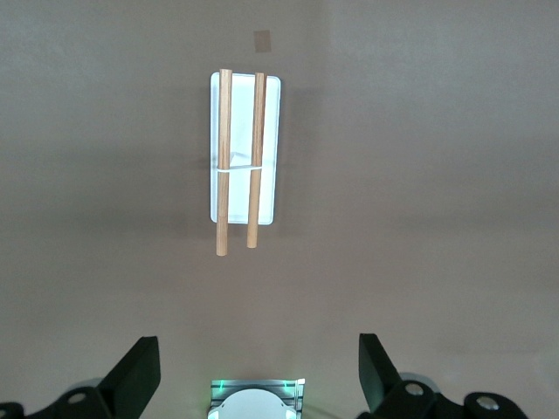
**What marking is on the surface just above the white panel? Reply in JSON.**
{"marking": "small brownish square"}

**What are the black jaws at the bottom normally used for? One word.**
Gripping

**Work out how far the spot at [242, 157] is from the camera's viewpoint. Measure in cm.**
Around 54.3cm

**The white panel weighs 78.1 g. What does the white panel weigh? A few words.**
It weighs 78.1 g

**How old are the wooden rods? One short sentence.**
The photo can't show how old the rods are.

